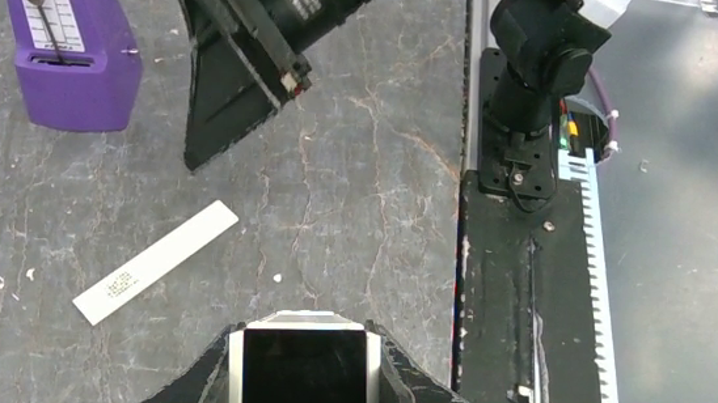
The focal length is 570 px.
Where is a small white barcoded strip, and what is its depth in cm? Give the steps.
Pixel: (118, 288)
Opposite edges: (82, 313), (227, 209)
Apparent span = √((227 - 82)² + (313 - 209)²) = 178 px
Actual span ≈ 14.9 cm
Depth = focal length · actual span / apparent span = 570 · 14.9 / 178 = 47.7 cm
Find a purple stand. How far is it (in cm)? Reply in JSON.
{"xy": [79, 94], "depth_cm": 50.8}
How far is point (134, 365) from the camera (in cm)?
43.2
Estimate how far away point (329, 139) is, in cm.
55.8
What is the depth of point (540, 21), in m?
0.454
